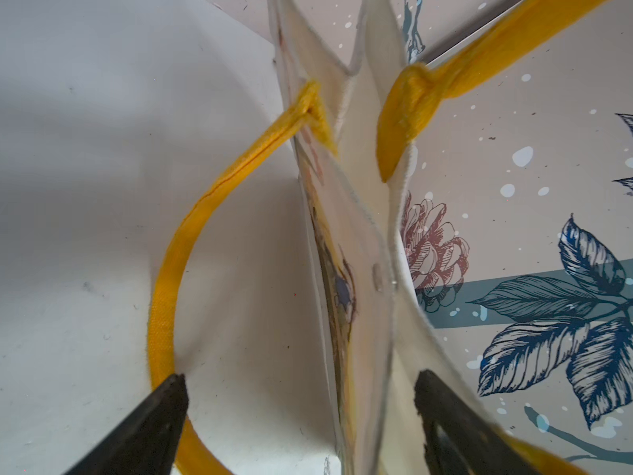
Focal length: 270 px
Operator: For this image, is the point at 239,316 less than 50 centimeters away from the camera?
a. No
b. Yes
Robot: b.
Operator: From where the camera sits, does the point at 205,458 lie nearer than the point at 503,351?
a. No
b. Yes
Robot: b.
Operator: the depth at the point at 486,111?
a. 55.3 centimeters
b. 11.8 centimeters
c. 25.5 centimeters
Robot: a.
